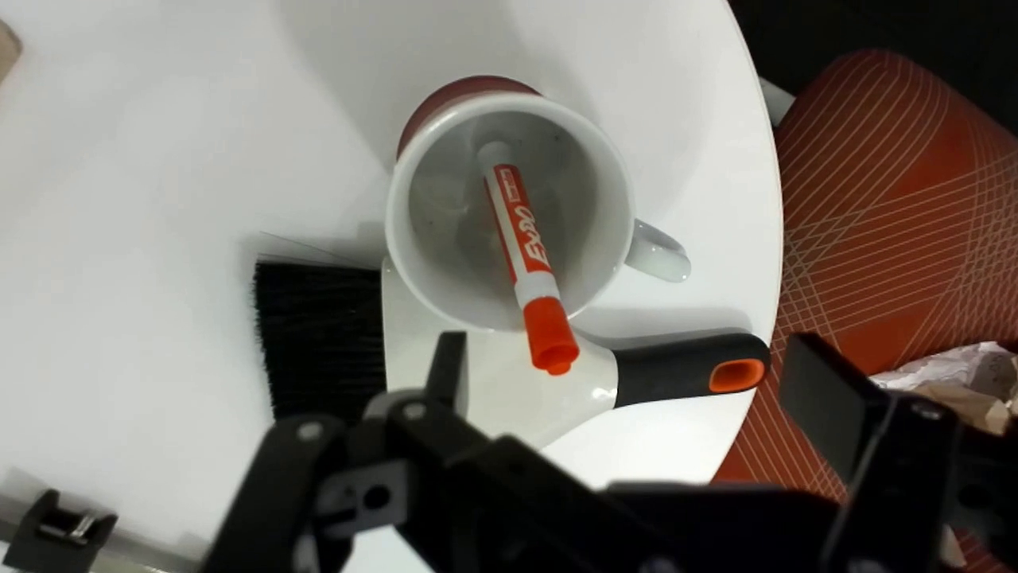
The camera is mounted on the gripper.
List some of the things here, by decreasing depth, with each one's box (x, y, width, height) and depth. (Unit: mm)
crumpled paper: [870, 341, 148, 227]; 750 mm
red patterned chair: [716, 50, 302, 448]; 664 mm
black binder clip: [3, 489, 115, 84]; 322 mm
black bristle brush: [254, 261, 132, 165]; 298 mm
white mug: [385, 76, 305, 255]; 294 mm
red dry erase marker: [478, 142, 101, 233]; 233 mm

